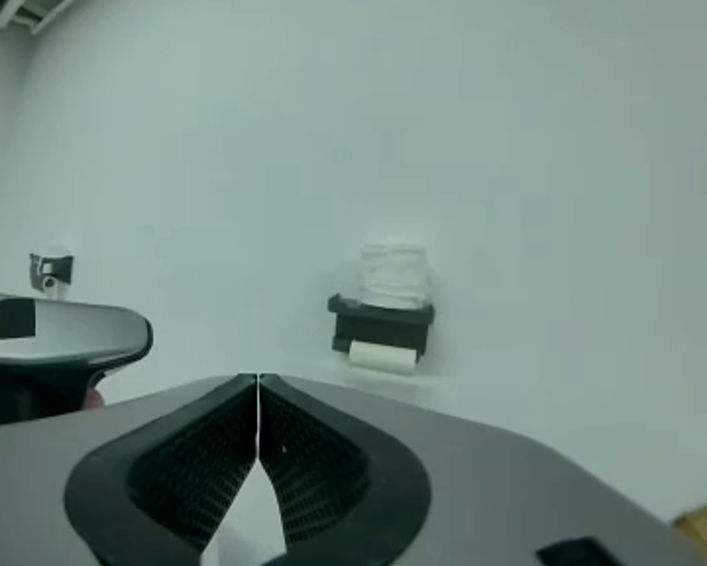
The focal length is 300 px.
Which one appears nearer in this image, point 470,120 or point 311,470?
point 311,470

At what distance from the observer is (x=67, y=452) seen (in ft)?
0.145

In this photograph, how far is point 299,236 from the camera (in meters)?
0.588

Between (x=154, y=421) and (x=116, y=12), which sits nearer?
(x=154, y=421)

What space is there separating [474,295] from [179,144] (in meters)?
0.767

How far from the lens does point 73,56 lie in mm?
712

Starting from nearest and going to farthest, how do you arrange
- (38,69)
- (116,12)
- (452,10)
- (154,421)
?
(154,421) < (452,10) < (116,12) < (38,69)

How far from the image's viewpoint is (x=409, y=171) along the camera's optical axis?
543 millimetres

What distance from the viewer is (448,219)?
21.22 inches

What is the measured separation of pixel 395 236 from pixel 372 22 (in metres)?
0.483

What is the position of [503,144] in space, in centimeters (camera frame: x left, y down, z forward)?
(-28.7, -23.8, 50.8)

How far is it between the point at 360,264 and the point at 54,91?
5.389ft

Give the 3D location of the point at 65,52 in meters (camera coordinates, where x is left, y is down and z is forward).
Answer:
(1.362, -1.121, 0.723)

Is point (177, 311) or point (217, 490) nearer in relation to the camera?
point (217, 490)

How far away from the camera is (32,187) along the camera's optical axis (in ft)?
2.590

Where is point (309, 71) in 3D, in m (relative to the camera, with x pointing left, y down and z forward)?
(0.076, -0.467, 0.556)

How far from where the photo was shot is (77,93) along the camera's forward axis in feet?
2.317

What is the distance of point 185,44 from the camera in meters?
0.605

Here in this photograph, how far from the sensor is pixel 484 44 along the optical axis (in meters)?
0.490

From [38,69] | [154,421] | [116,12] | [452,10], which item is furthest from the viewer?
[38,69]

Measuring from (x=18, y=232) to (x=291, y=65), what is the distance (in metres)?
1.508

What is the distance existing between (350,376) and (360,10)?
2.609 feet

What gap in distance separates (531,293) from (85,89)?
156.7 cm
